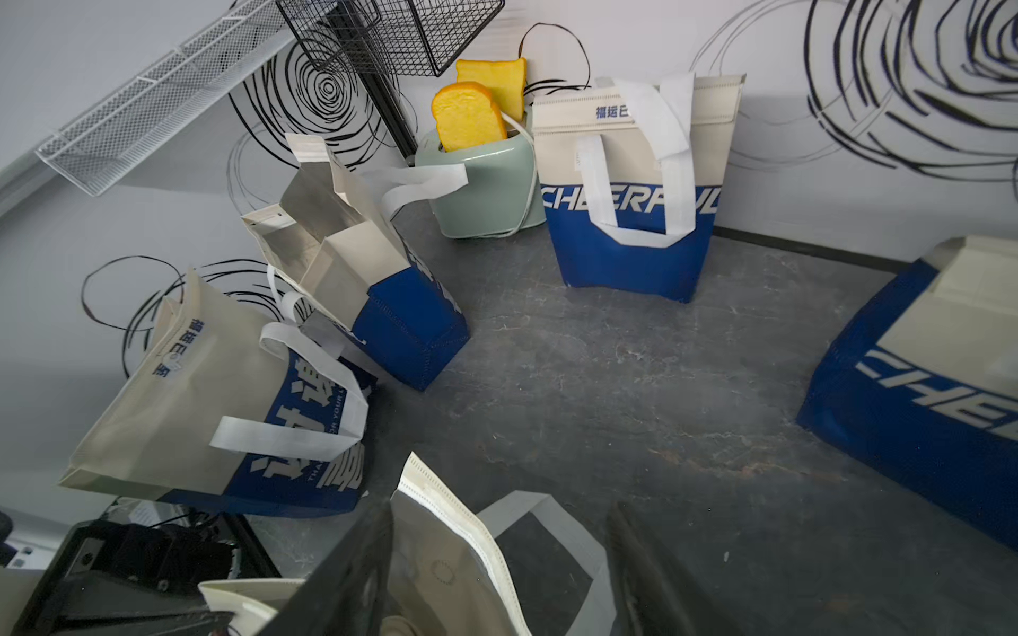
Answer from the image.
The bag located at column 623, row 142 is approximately 19.3 centimeters in width.
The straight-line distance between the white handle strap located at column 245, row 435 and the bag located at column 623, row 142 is 44.9 centimeters.
